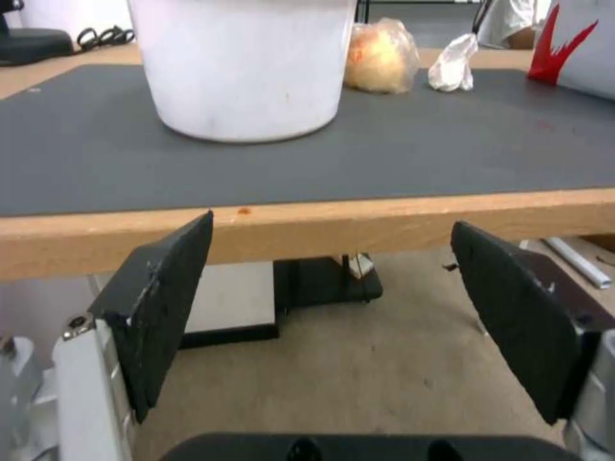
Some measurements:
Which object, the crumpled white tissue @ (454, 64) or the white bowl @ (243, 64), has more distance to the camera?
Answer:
The crumpled white tissue
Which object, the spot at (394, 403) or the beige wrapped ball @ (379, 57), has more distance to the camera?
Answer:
The spot at (394, 403)
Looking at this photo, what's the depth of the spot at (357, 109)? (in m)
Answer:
0.362 meters
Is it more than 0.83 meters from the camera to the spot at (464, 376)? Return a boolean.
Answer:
True
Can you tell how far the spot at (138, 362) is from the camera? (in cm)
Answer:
8.0 centimeters
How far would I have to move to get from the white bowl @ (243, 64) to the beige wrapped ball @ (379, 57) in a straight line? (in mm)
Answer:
228 millimeters
